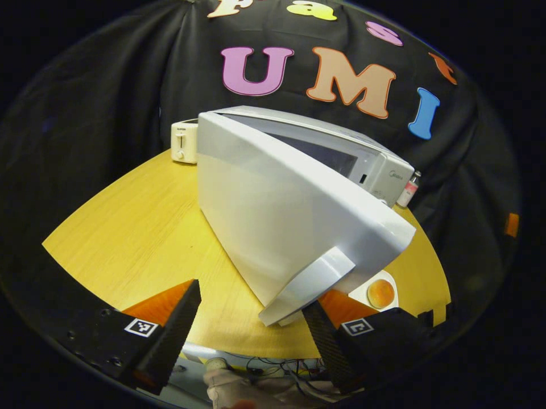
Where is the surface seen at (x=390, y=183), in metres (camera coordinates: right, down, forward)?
(0.229, -0.046, 0.298)

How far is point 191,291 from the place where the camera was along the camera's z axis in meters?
0.12

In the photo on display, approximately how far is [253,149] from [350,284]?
159 mm

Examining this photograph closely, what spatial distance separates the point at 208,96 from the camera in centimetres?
68.8

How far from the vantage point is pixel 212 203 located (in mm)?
313

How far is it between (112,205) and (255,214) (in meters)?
0.44

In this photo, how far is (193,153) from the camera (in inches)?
23.41

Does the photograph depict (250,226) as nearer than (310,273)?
No

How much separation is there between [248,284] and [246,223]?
134 mm

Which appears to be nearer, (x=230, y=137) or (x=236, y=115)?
(x=230, y=137)

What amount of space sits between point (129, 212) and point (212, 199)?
260mm

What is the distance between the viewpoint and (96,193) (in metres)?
0.47

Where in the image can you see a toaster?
(184, 142)

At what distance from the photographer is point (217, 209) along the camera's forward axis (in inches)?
11.67

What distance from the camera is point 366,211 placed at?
0.10 metres

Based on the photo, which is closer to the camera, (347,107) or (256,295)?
(256,295)

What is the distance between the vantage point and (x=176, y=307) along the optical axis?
0.09 meters

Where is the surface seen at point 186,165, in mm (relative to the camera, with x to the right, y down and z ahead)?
(-329, -174, 627)
